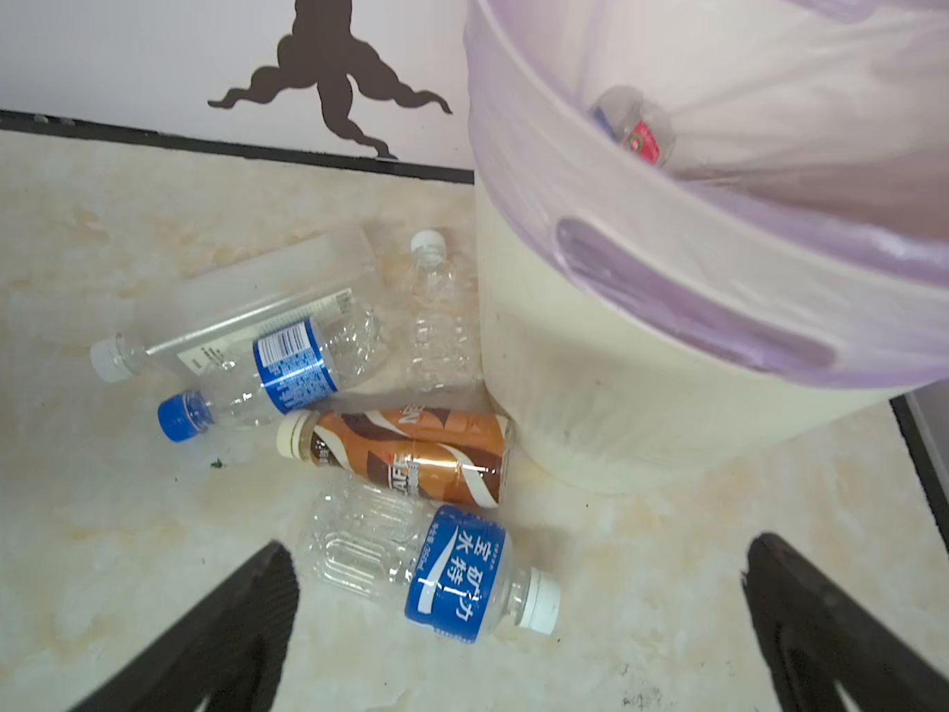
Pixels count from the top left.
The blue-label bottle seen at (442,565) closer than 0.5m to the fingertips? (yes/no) Yes.
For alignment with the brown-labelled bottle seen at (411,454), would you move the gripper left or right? Left.
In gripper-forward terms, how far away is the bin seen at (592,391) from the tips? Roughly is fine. Around 11cm.
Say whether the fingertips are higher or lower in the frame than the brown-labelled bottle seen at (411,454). Lower.
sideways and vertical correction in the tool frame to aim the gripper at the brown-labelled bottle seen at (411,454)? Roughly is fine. Left: 7cm and down: 14cm.
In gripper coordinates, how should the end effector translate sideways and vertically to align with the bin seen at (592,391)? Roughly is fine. Right: 4cm and down: 5cm.
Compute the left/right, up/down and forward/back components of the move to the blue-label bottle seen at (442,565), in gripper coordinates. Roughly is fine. Left: 4cm, down: 17cm and forward: 12cm.
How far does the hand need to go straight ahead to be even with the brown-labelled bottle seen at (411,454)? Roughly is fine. Around 17cm.
